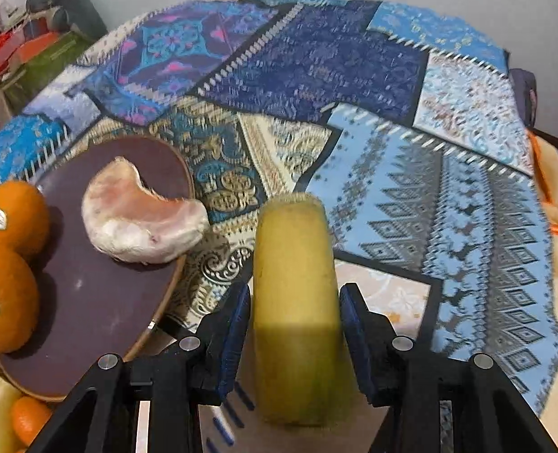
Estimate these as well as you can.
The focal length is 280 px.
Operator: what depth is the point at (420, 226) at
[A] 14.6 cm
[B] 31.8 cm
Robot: [A]
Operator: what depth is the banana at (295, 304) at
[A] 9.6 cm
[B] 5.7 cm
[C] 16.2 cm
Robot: [A]
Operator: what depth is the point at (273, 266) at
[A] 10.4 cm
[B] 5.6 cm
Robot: [A]
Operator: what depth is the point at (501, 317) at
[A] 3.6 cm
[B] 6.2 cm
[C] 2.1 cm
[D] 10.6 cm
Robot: [D]
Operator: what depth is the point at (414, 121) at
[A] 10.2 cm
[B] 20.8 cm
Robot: [B]
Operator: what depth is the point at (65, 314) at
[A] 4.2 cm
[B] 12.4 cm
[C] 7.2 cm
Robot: [B]
